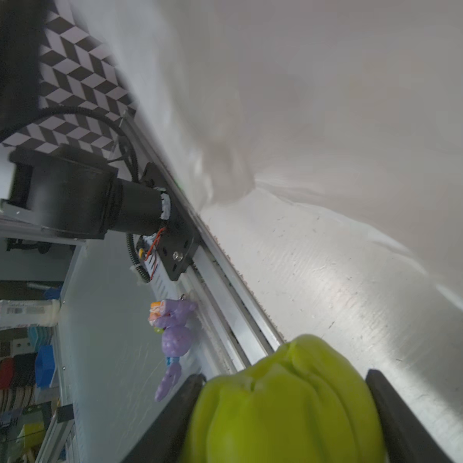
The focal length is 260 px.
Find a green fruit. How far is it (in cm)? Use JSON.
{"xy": [293, 409], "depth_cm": 6.6}
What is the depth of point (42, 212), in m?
0.23
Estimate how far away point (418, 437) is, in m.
0.06
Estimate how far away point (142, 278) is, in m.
0.35
